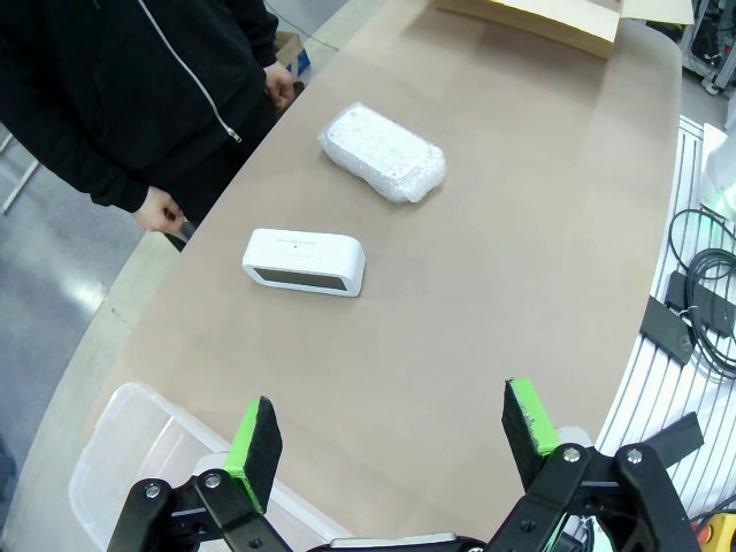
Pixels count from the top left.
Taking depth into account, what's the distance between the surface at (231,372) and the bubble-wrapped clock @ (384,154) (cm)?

33.2

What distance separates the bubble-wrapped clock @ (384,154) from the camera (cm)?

50.6

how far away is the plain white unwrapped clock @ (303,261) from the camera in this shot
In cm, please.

45.0

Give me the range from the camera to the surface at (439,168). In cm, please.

50.3

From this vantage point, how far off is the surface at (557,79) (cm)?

57.3

